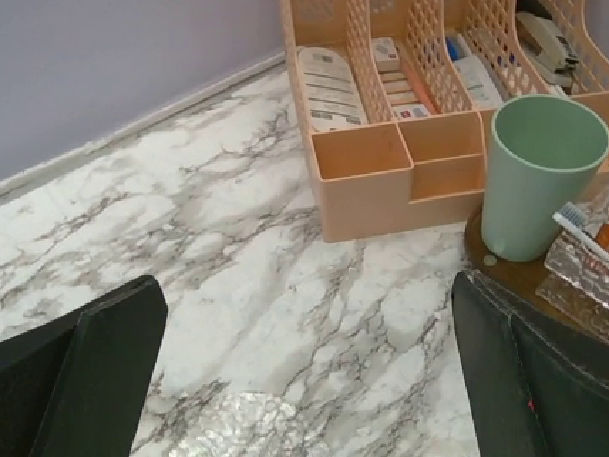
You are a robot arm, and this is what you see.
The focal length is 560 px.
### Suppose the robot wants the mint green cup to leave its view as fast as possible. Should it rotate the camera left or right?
left

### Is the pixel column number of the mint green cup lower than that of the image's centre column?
no

